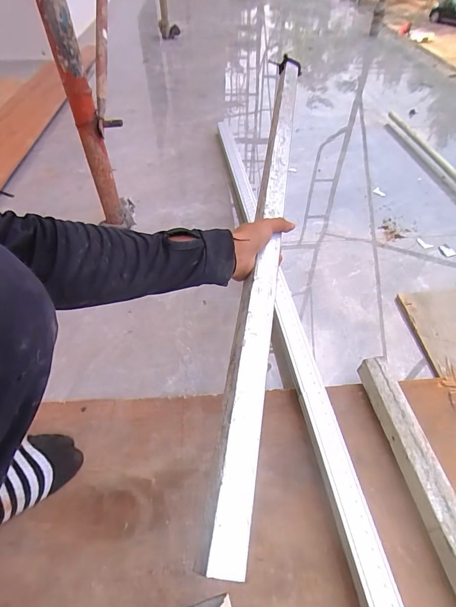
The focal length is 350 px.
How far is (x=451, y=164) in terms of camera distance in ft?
3.370

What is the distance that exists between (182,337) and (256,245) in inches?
10.29

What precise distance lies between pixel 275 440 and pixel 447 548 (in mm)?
223

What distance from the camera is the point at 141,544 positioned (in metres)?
0.432

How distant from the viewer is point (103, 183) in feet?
2.409

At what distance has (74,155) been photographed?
112.1 cm

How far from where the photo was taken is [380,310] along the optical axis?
68.0cm

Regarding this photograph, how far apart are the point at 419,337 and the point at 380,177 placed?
0.577m

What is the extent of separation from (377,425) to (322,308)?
24.3 cm

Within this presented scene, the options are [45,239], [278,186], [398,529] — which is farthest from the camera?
[278,186]

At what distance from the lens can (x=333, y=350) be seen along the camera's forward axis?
62.5 centimetres

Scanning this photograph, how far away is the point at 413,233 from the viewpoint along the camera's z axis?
0.843 m

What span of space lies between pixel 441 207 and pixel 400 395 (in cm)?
62.8

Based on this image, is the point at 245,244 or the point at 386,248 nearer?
the point at 245,244

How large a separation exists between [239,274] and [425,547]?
1.306 feet

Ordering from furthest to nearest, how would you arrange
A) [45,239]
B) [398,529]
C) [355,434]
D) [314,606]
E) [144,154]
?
[144,154] → [355,434] → [398,529] → [314,606] → [45,239]

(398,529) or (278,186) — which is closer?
(398,529)

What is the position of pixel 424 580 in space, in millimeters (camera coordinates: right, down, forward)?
(222, 314, 401)

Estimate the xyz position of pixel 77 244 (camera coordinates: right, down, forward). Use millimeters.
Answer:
(-147, -58, 345)

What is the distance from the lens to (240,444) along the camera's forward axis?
336 millimetres

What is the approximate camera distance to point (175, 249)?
394 millimetres

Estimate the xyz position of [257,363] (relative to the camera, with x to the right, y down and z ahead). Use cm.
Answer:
(3.3, 6.6, 39.0)

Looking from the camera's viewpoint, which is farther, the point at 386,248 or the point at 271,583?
the point at 386,248
